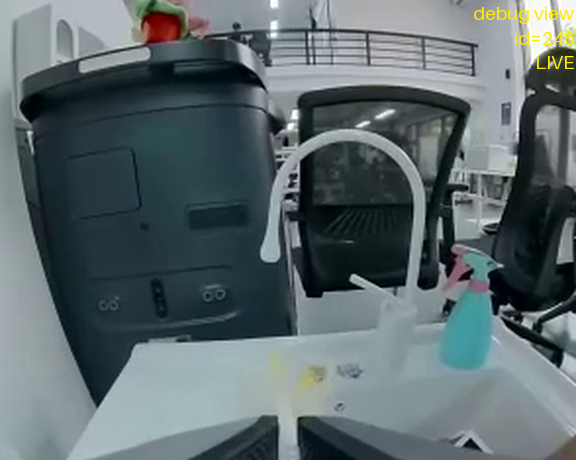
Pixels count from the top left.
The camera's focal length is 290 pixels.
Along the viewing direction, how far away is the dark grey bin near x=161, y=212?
Depth: 541 mm.
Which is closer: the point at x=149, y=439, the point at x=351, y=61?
The point at x=149, y=439 is closer.
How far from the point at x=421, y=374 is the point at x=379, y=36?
It's about 6308 mm.
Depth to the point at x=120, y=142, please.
The camera is 504 mm from the point at x=120, y=142.
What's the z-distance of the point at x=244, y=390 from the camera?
The depth is 408 mm.
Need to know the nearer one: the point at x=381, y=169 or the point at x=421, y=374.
The point at x=421, y=374 is nearer.
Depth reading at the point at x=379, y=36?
Looks like 5103 mm.
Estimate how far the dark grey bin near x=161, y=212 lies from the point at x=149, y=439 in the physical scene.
Approximately 393 mm.
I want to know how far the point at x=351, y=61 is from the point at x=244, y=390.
Somewhere around 6057 mm.
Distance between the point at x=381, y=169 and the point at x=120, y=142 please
Roughly 661 mm.
